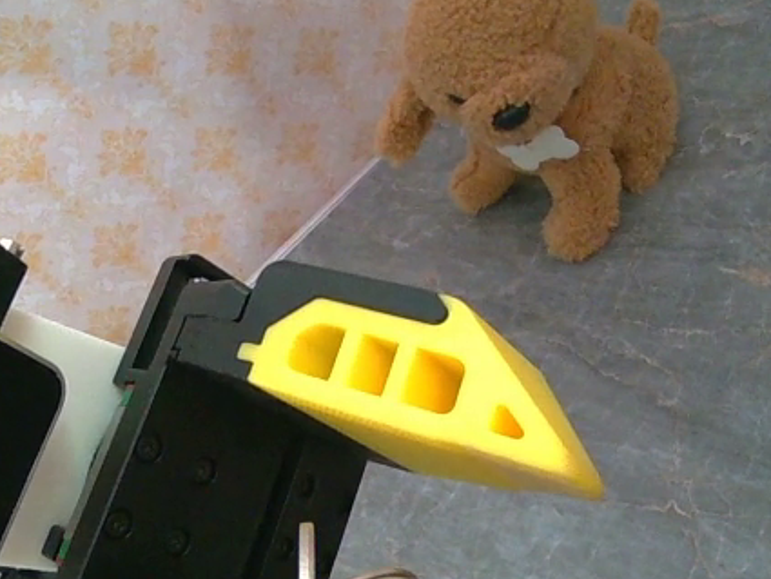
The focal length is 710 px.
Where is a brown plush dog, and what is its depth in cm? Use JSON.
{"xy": [563, 97], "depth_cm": 42.7}
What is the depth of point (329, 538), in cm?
17.8
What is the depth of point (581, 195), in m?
0.502
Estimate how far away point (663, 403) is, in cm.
43.5
